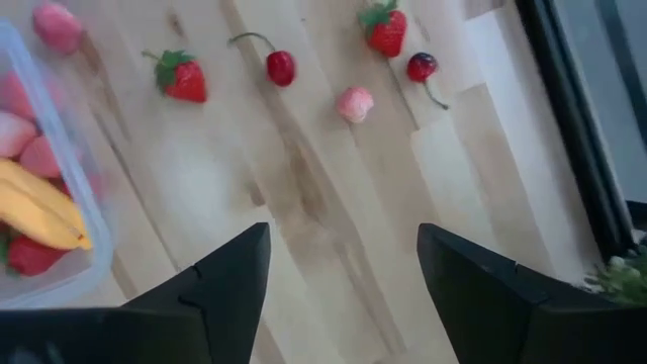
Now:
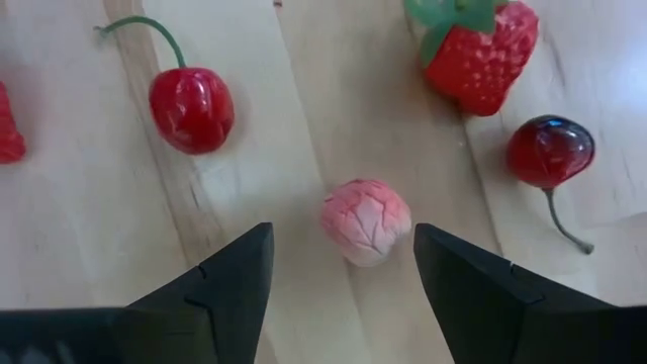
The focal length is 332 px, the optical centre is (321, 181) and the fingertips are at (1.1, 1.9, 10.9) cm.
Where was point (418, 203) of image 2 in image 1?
[375, 95]
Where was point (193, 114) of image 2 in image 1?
[283, 69]
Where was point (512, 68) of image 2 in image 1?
[399, 35]
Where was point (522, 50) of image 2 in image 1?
[401, 28]
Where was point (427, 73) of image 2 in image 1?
[370, 42]
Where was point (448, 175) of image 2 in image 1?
[384, 83]
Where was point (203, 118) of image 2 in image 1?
[287, 70]
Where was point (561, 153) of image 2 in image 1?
[426, 67]
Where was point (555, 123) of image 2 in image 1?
[422, 55]
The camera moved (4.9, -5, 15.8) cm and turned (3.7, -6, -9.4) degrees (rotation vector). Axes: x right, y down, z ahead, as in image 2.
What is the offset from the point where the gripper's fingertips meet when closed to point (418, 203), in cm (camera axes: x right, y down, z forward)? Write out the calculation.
Match in image 1: (375, 95)
Lens distortion: small
Corrected for the turn = (375, 95) rotated by (-3.7, 6, 9.4) degrees = (422, 129)
Disparity in y = 129 - 203 = -74 px
Pixels from centre = 129 - 181 = -52 px
Depth = (focal length * move down - pixels from centre * move ahead) / disparity = (332 * (-5) - (-52) * 15.8) / (-74) = (-1660 - (-821.6)) / (-74) = -838.4 / (-74) = 11.3 cm
Right of the camera = (x - centre x) * depth / focal length = (418 - 321) * 11.3 / 332 = 3.3 cm
Down from the camera = (y - centre y) * depth / focal length = (203 - 181) * 11.3 / 332 = 0.7 cm
Offset = (right, down, depth) - fingertips = (3.3, 0.7, 11.3) - (1.1, 1.9, 10.9) = (2.2, -1.2, 0.4) cm
If I closed now, would that point be between the fingertips? maybe
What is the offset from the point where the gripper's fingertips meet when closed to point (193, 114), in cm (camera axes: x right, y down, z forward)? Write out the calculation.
Match in image 1: (283, 69)
Lens distortion: small
Corrected for the turn = (283, 69) rotated by (-3.7, 6, 9.4) degrees = (335, 91)
Disparity in x = 335 - 193 = 142 px
Pixels from centre = 335 - 321 = 14 px
Depth = (focal length * move right - pixels from centre * move ahead) / disparity = (332 * 4.9 - 14 * 15.8) / 142 = (1626.8 - 221.2) / 142 = 1405.6 / 142 = 9.9 cm
Right of the camera = (x - centre x) * depth / focal length = (193 - 321) * 9.9 / 332 = -3.8 cm
Down from the camera = (y - centre y) * depth / focal length = (114 - 181) * 9.9 / 332 = -2.0 cm
Offset = (right, down, depth) - fingertips = (-3.8, -2.0, 9.9) - (1.1, 1.9, 10.9) = (-4.9, -3.9, -1.0) cm
If I closed now, would that point be between the fingertips? no
